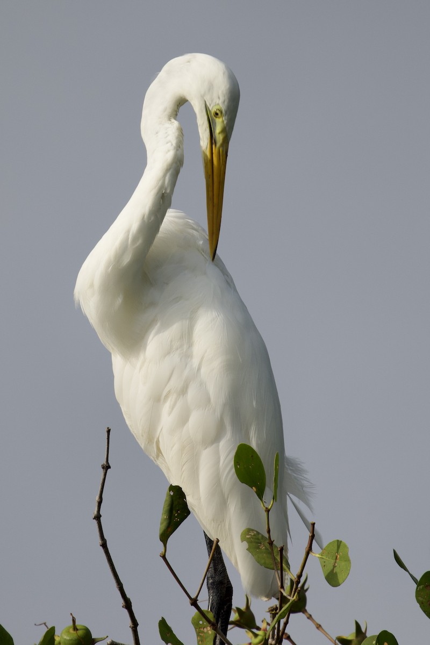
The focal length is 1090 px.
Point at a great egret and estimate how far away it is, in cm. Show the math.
Pixel: (191, 324)
Edge pixels: (160, 73), (249, 591)
Size in pixels = √((249 - 160)² + (591 - 73)²) = 526 px
True size ≈ 40.0 cm
Distance = focal length · true size / size in pixels = 1090 · 40.0 / 526 = 82.9 cm
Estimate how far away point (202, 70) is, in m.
0.786
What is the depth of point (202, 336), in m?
0.824
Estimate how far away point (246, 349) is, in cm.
83.0
